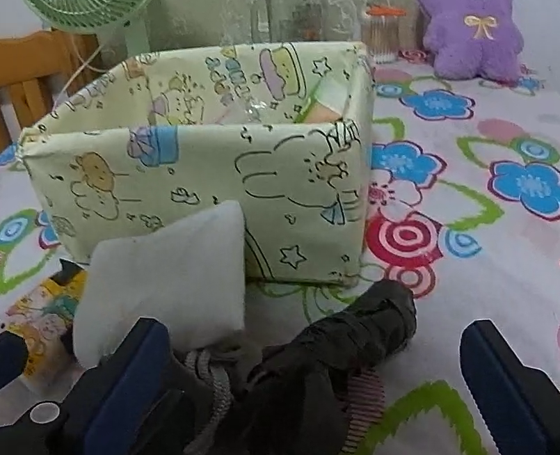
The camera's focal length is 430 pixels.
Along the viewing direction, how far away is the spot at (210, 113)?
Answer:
around 33.7 cm
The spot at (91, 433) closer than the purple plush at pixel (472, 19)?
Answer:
yes
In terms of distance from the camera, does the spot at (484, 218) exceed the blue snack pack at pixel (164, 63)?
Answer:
I can't see the blue snack pack here.
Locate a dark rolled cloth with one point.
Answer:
(325, 381)
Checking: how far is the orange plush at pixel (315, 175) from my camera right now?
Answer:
This photo doesn't show any orange plush.
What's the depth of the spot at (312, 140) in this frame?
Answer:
around 17.9 cm
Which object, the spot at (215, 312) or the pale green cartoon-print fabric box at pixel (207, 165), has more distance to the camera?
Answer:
the pale green cartoon-print fabric box at pixel (207, 165)
